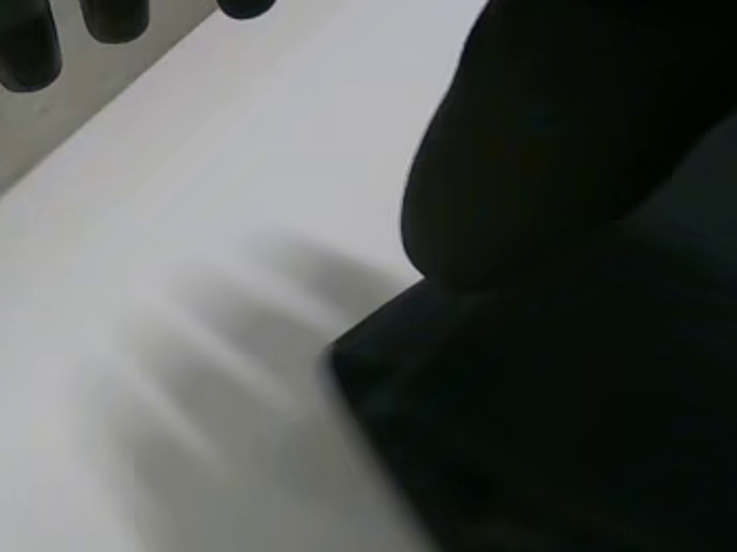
Can you tell how far the point at [101, 162] is from the camera (cm)? Reply in plain English. Answer: It's roughly 46.7 cm from the lens.
Can you tell how far the point at [135, 66] is from the camera (cm)? Reply in plain English. Answer: It's roughly 54.9 cm from the lens.
Can you tell how far the point at [57, 221] is from the camera (cm)? Reply in plain English. Answer: It's roughly 43.7 cm from the lens.
Can you tell how far the point at [103, 78] is from the camera (cm)? Reply in plain English. Answer: It's roughly 53.9 cm from the lens.
